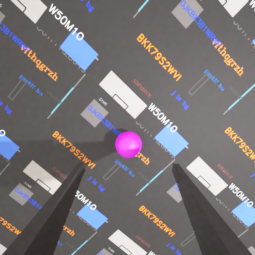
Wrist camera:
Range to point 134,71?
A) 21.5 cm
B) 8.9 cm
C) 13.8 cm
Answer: A) 21.5 cm
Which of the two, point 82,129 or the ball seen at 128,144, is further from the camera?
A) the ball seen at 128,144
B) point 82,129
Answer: B) point 82,129
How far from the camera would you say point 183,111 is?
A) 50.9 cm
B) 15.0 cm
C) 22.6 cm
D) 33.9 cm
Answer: C) 22.6 cm
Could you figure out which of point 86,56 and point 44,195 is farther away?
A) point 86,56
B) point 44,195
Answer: B) point 44,195
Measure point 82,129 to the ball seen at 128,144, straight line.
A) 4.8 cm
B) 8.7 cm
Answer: B) 8.7 cm
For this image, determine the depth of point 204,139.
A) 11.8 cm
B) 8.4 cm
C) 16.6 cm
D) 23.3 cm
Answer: D) 23.3 cm
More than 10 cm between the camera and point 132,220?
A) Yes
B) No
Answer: A) Yes
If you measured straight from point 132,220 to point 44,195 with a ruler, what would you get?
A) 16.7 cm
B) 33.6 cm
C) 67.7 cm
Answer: A) 16.7 cm
